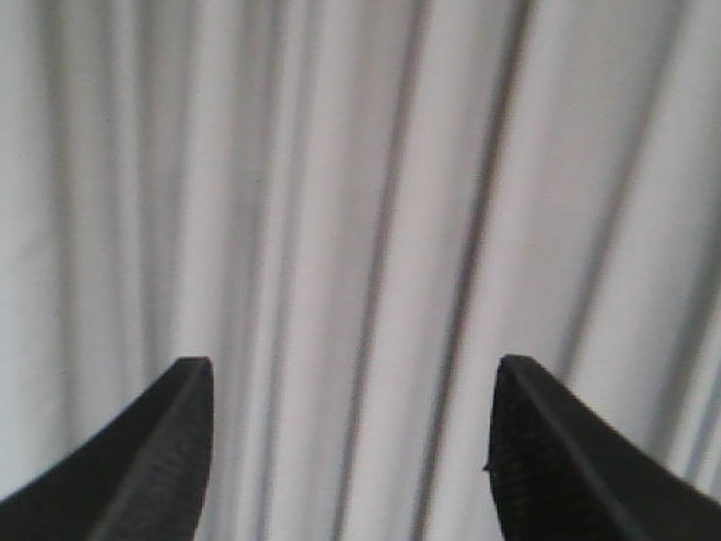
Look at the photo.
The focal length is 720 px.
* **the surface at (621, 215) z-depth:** 80.5cm
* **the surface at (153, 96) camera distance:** 78.9cm
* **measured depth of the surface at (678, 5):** 72.9cm
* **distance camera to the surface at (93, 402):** 90.4cm
